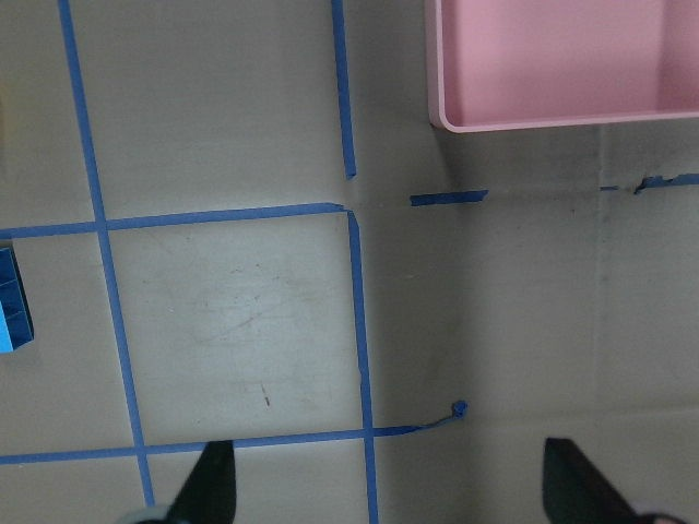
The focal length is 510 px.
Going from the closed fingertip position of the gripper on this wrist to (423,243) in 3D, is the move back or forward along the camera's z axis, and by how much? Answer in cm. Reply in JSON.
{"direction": "forward", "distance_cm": 33.2}

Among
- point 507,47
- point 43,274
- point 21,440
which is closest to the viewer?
point 507,47

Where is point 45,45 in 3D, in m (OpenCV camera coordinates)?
(-0.273, -0.195, 0.449)

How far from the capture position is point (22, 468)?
534 mm

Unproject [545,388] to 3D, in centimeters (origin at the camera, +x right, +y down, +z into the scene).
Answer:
(20.1, 12.9, 52.6)

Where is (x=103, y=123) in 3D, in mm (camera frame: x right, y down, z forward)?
(-228, -129, 464)

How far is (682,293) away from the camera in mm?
508

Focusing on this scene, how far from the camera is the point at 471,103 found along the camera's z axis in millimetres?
463

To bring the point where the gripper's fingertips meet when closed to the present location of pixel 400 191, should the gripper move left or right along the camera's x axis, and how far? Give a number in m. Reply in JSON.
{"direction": "right", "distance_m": 0.033}

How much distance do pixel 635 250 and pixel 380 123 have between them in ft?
0.916

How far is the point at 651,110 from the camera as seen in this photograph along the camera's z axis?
46.8 centimetres

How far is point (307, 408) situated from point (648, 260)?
373 millimetres

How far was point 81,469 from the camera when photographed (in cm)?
53.5

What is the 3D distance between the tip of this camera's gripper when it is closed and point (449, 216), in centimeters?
35.3

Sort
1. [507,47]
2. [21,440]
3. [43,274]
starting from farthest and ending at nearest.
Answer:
[21,440] → [43,274] → [507,47]

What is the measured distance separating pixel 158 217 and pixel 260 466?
0.916ft

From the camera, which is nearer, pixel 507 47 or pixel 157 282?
pixel 507 47

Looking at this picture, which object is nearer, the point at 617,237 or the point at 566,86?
the point at 566,86

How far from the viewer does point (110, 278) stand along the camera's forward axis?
19.43 inches

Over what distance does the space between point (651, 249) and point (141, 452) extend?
55.9cm

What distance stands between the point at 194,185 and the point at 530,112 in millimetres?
319

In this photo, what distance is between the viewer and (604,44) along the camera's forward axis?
454 millimetres

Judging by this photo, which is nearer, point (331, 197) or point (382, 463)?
point (331, 197)

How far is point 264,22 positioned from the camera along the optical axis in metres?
0.448

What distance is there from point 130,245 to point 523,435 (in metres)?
0.445

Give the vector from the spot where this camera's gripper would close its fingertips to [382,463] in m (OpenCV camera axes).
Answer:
(0.020, 0.155, 0.380)

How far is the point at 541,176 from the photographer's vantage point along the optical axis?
1.579ft
